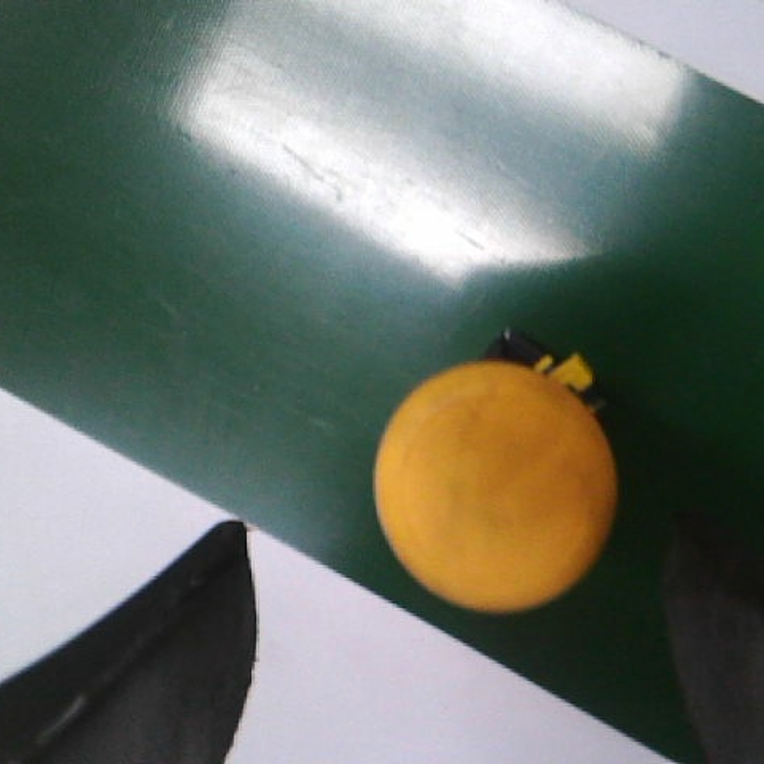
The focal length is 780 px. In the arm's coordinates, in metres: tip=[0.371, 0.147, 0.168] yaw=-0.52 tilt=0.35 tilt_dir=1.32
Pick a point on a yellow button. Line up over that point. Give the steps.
Yellow button: at (497, 489)
Going straight down, the gripper lands at: (482, 564)
Error right in the picture ≈ 0.002 m
Error up in the picture ≈ 0.012 m
Picture right, in the arm's axes = (cos(yaw), sin(yaw)) = (cos(-0.52), sin(-0.52)) = (0.868, -0.497)
Picture up, in the arm's axes = (-sin(yaw), cos(yaw)) = (0.497, 0.868)
Move = error right · picture right + error up · picture up = 0.002 · (0.868, -0.497) + 0.012 · (0.497, 0.868) = (0.008, 0.009) m
New position = tip + move = (0.371, 0.147) + (0.008, 0.009) = (0.379, 0.156) m
Length of the move = √(0.008² + 0.009²) = 0.012 m
Already lined up (within 0.02 m)? 0.012 < 0.02, so yes
